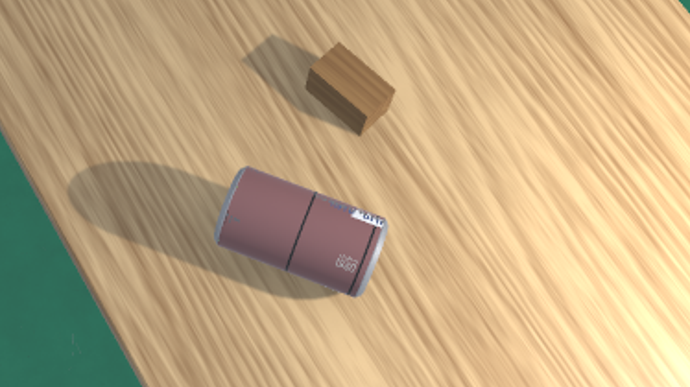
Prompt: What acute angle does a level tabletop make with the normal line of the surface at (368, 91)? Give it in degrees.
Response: 90

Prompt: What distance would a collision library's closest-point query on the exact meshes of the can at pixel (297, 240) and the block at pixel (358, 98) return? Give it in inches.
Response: 3.3

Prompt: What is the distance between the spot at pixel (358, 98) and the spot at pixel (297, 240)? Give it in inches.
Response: 6.0

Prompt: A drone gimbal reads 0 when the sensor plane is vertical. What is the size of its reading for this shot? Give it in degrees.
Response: 63

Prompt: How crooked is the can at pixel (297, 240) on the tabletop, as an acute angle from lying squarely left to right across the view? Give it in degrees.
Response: 19

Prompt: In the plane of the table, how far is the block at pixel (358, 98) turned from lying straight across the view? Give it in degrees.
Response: 42

